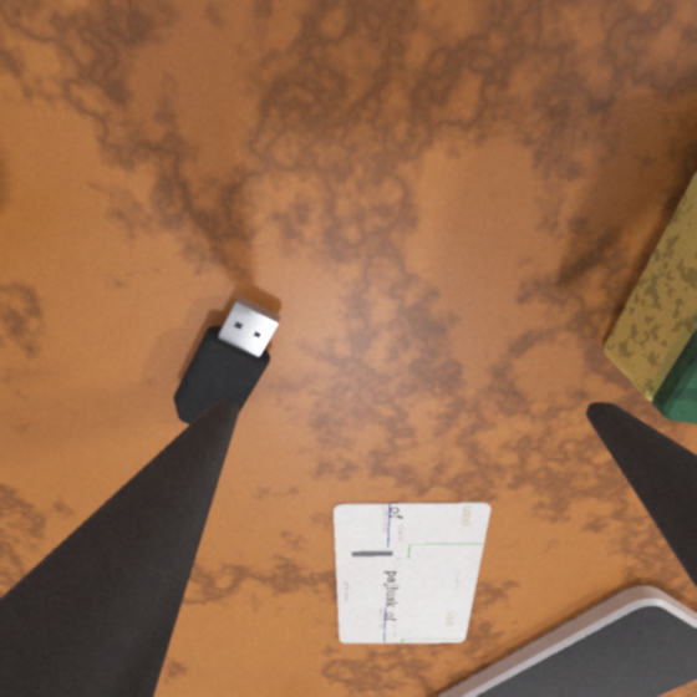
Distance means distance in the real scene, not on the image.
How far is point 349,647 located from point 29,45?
0.765ft

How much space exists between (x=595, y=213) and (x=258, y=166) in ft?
0.263

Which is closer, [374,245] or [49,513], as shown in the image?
[374,245]

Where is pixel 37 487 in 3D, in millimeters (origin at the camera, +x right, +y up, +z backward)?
(-105, -47, -158)

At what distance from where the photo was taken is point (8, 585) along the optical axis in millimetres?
185

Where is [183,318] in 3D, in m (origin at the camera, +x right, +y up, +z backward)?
(-0.044, 0.008, -0.126)

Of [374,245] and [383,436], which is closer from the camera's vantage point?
[374,245]

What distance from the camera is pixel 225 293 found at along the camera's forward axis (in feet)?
0.401

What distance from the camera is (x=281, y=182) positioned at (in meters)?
0.108

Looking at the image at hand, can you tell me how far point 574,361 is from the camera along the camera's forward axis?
0.435 feet

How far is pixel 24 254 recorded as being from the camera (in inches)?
4.62

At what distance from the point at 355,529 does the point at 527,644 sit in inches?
4.20

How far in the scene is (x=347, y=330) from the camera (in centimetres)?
12.8

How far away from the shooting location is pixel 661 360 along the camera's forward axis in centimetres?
10.6

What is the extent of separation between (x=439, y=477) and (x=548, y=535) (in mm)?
51

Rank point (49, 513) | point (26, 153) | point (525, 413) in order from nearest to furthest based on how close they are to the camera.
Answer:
1. point (26, 153)
2. point (525, 413)
3. point (49, 513)

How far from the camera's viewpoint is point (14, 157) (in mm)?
106
